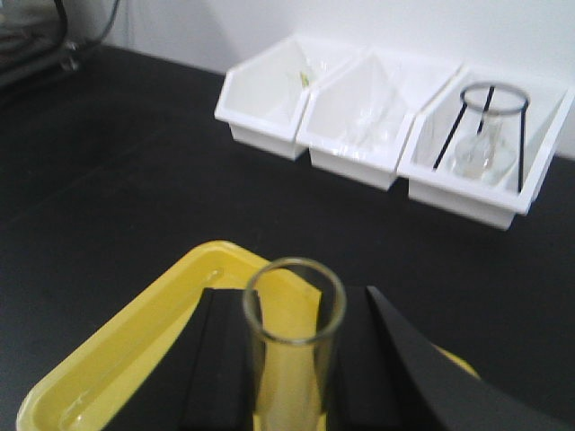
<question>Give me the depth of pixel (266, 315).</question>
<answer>99 millimeters</answer>
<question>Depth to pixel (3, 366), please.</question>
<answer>461 millimeters</answer>
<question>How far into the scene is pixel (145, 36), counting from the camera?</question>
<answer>1094 millimeters</answer>
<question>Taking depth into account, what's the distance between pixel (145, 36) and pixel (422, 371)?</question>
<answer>1166 millimeters</answer>
